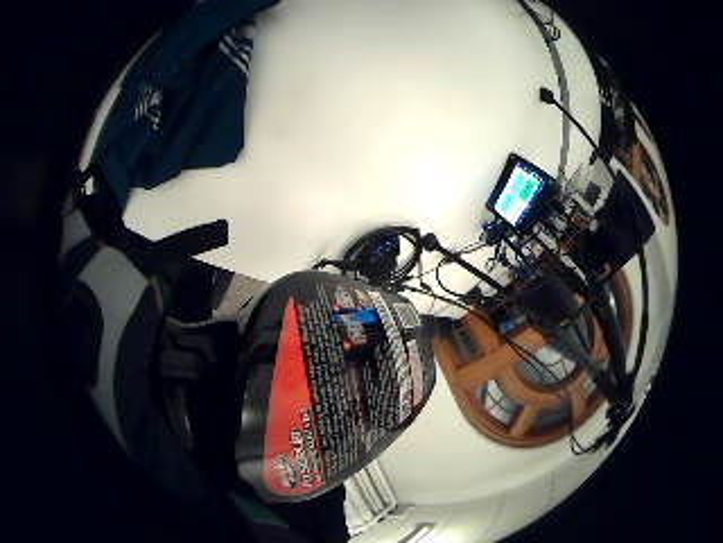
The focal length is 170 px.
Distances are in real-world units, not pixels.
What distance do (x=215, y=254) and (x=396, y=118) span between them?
0.995 feet

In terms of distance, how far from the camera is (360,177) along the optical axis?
0.640 ft

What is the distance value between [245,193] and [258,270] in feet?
0.454

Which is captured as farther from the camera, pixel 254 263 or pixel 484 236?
pixel 484 236

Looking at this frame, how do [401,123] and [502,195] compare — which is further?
[502,195]

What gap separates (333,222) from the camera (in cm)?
23.2

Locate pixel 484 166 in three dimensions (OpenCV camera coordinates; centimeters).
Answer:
(19.7, -16.0, 22.5)

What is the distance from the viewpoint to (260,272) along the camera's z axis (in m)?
0.258

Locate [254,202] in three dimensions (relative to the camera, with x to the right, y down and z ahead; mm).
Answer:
(-132, -69, 170)

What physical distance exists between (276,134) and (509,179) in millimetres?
364

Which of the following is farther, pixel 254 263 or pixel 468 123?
pixel 254 263

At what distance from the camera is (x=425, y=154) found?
19.3cm

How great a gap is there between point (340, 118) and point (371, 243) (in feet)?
0.547

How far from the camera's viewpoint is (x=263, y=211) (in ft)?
0.597

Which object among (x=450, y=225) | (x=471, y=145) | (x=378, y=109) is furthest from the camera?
(x=450, y=225)

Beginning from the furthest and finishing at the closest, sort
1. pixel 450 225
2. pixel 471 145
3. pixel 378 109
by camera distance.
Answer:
pixel 450 225 > pixel 471 145 > pixel 378 109

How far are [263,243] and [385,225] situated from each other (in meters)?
0.182

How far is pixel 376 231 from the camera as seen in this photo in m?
0.250

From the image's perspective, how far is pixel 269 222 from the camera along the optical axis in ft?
0.646

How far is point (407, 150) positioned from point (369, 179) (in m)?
0.061

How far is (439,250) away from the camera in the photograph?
305mm

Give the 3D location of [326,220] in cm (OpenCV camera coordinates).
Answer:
(-5.5, -5.6, 22.6)

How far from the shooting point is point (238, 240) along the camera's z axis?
200 mm
